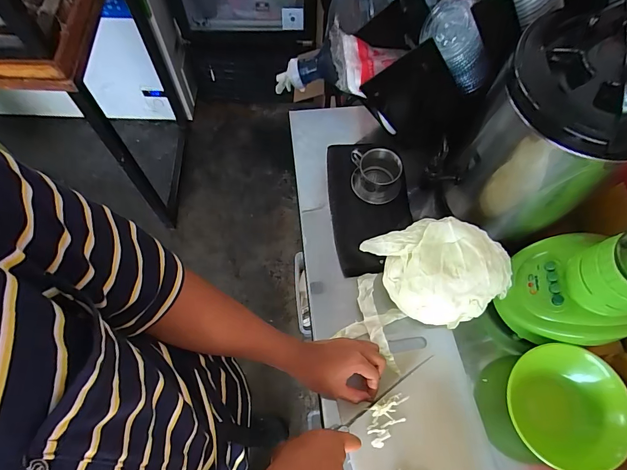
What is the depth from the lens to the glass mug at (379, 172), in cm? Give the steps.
Edge pixels: (376, 147), (376, 205)
Actual span parallel to the image plane ≈ 10.3 cm
Span in the image = 205 - 147 = 58 px
Focal length ≈ 360 px
Distance = focal length × actual span / span in the image = 360 × 10.3 / 58 = 63.9 cm
